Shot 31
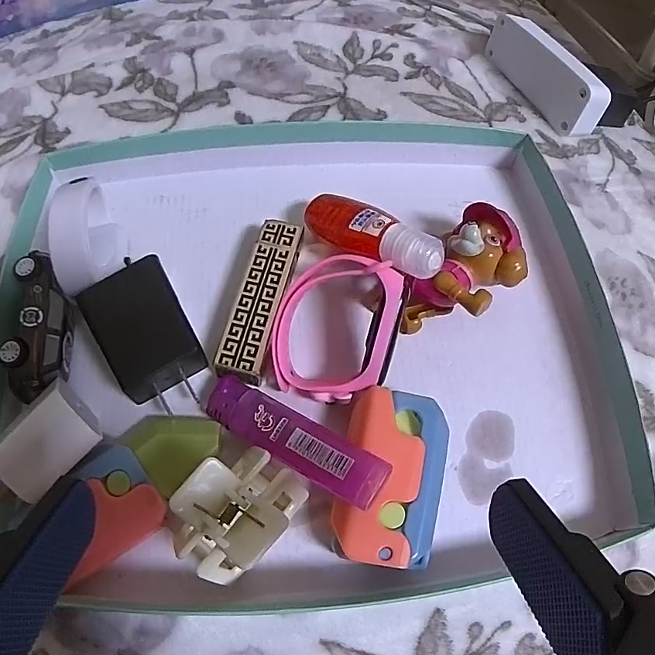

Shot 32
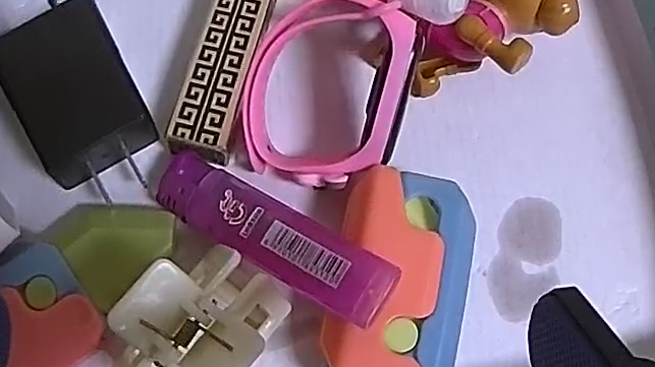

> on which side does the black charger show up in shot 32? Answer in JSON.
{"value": "left"}
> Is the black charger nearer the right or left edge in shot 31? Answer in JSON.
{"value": "left"}
